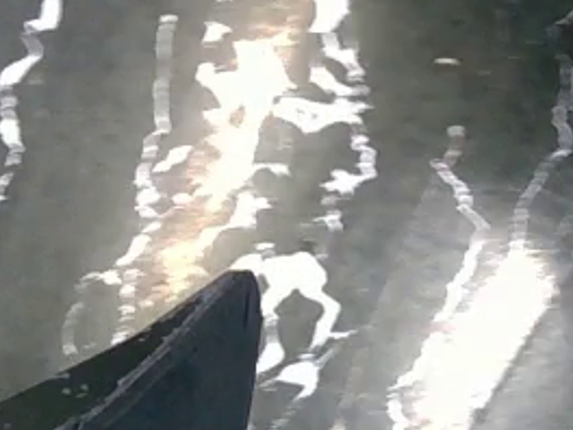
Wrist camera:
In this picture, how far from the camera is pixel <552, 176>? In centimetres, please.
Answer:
Approx. 20.4 centimetres.
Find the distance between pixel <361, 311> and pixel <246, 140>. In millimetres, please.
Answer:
Approx. 55 millimetres.
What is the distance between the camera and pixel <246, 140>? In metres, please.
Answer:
Approx. 0.230 metres.
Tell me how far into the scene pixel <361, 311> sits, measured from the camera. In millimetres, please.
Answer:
Approx. 233 millimetres.
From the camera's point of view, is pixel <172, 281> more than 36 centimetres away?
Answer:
Nope.
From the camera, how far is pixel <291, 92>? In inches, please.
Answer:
Approx. 8.7 inches.
